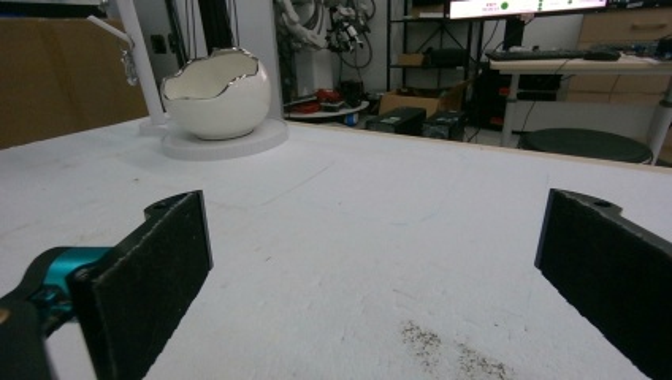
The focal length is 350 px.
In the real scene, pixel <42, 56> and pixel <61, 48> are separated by 3.3 inches, point to point.
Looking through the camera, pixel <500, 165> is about 13.7 inches away.
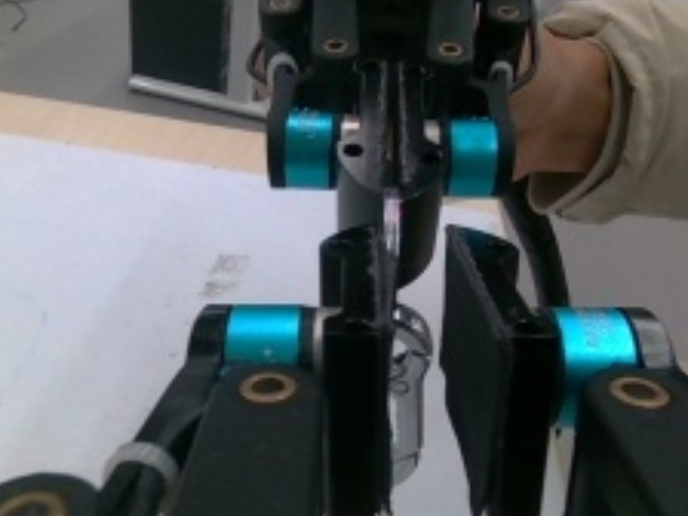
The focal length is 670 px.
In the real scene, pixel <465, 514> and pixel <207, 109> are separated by 79.3 inches, point to point.
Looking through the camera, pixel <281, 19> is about 6.3 inches away.
